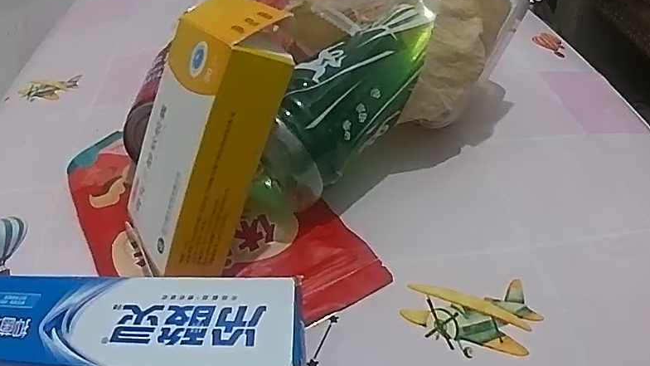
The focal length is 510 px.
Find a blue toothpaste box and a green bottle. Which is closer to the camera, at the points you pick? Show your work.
Blue toothpaste box: pixel (113, 332), depth: about 20.0 cm
Green bottle: pixel (354, 108), depth: about 26.2 cm
Depths: 20.0 < 26.2
Closer to the camera: blue toothpaste box
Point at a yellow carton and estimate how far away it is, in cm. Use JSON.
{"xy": [213, 137], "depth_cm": 20.8}
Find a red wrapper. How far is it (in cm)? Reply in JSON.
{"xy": [325, 261], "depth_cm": 27.0}
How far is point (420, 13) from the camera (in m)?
0.278
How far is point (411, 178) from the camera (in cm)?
31.5
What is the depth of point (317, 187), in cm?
26.4
